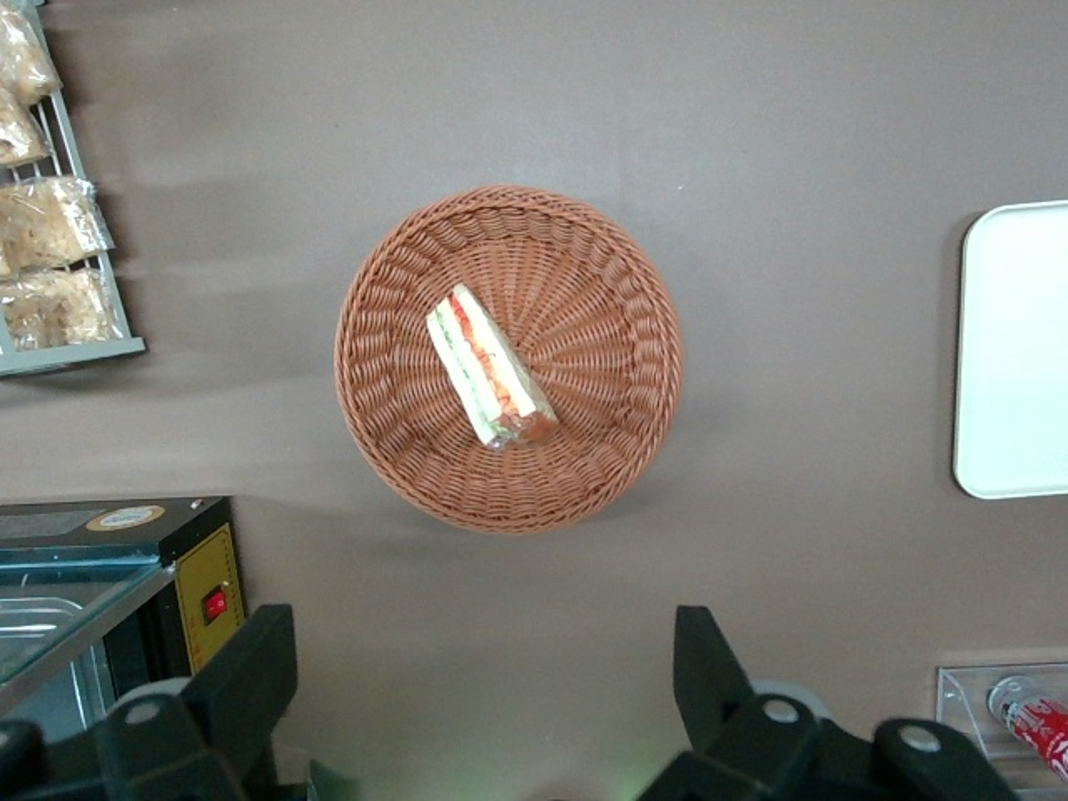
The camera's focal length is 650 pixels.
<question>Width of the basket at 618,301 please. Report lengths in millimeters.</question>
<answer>294mm, roughly.</answer>
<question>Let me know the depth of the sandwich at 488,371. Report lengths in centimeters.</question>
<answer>Depth: 50.6cm.</answer>
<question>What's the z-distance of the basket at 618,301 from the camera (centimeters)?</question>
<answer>The camera is 56.8cm from the basket at 618,301.</answer>
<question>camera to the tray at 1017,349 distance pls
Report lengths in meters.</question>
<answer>Depth: 0.578m.</answer>
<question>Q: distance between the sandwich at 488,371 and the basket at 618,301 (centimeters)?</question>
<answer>Estimated: 14.1cm.</answer>
